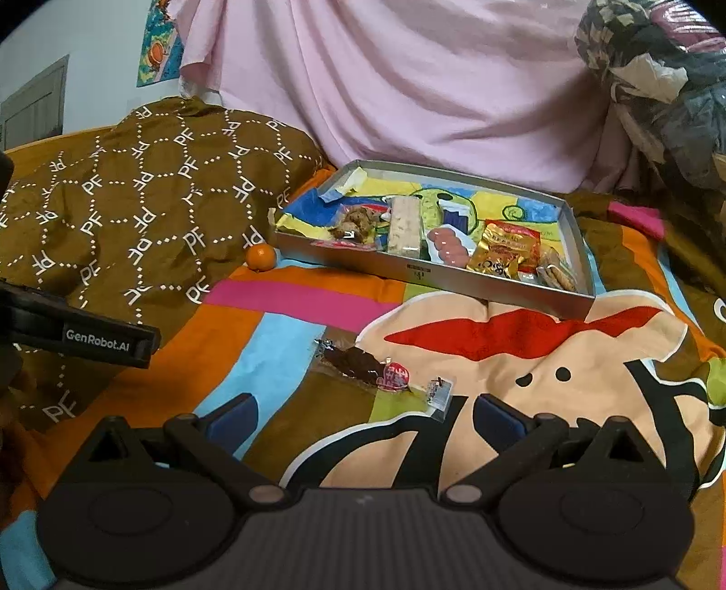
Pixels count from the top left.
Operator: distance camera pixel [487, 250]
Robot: About 0.344 m
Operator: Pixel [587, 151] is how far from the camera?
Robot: About 0.479 m
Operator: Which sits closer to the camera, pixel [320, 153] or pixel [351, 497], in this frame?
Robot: Pixel [351, 497]
